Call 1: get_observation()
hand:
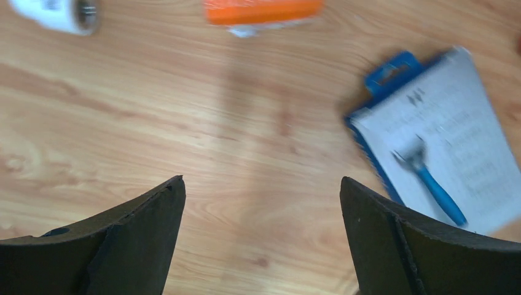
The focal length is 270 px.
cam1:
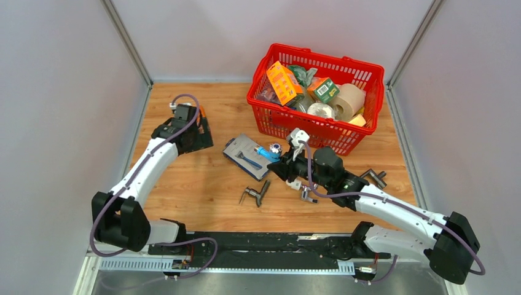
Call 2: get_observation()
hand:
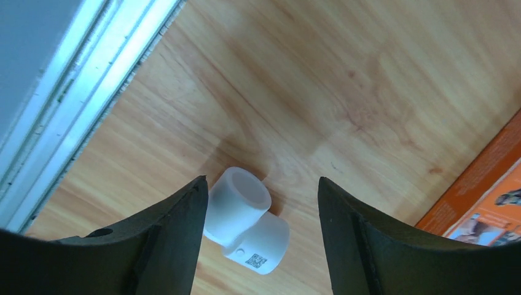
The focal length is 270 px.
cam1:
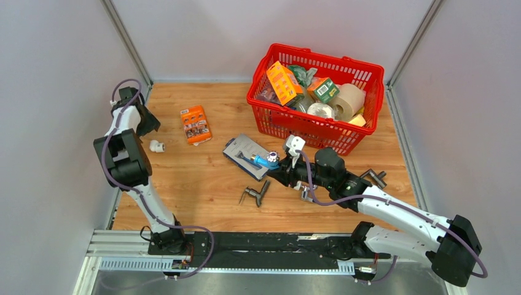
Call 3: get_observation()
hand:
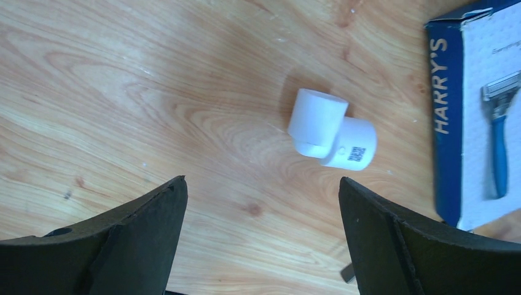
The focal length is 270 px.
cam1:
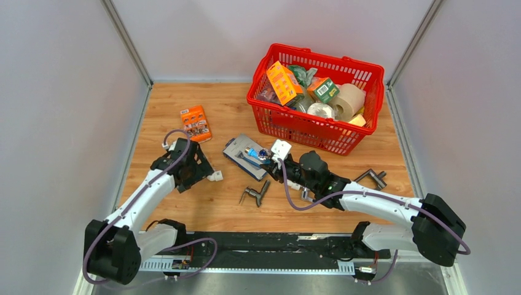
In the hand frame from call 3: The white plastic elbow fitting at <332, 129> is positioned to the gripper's right.
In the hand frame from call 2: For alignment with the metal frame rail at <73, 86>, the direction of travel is left.
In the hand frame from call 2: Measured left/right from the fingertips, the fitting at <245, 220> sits 0.9 centimeters to the left.
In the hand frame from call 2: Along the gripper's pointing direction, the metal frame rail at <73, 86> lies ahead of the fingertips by 3.8 centimeters.
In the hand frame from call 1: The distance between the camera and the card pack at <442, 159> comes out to 25.4 centimeters.
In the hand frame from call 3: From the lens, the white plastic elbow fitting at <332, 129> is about 17.0 centimeters away.
